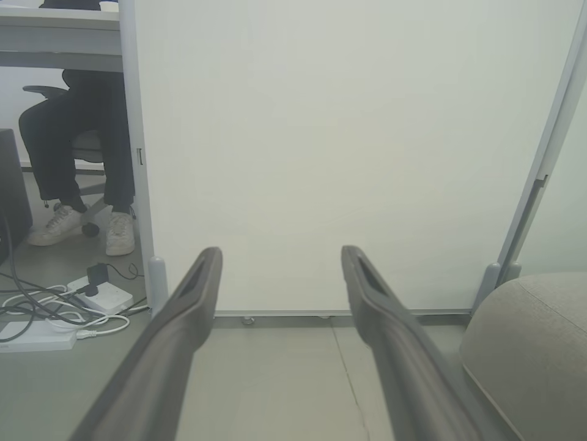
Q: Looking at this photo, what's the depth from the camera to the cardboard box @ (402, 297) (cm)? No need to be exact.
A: not in the image
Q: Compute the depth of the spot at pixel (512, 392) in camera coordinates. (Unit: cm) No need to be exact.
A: 51
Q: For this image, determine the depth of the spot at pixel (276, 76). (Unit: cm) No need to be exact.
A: 56
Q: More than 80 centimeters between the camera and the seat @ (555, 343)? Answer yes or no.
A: no
